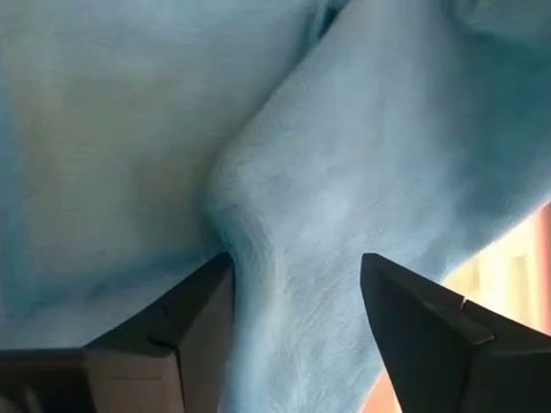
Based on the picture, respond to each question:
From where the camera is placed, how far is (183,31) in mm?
111

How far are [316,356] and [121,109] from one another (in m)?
0.10

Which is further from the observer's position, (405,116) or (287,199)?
(405,116)

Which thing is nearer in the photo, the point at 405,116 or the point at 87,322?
the point at 87,322

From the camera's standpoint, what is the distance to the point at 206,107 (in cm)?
11.7

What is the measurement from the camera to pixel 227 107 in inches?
4.79

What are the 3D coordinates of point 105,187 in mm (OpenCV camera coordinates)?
(-45, -5, 98)

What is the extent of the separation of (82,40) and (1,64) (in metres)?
0.02

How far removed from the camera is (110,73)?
0.326 ft

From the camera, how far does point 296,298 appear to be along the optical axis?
130 millimetres

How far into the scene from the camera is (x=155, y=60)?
0.11 metres

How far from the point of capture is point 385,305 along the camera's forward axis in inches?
3.61

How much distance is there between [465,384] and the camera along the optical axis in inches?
2.45

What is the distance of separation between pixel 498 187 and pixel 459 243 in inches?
1.30

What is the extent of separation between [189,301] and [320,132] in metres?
0.08

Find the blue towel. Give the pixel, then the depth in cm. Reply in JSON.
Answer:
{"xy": [297, 286], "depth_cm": 13.0}

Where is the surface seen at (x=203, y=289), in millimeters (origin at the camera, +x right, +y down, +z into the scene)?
(-15, 17, 77)

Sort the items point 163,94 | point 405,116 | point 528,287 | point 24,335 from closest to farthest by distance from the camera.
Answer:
point 24,335 → point 163,94 → point 405,116 → point 528,287
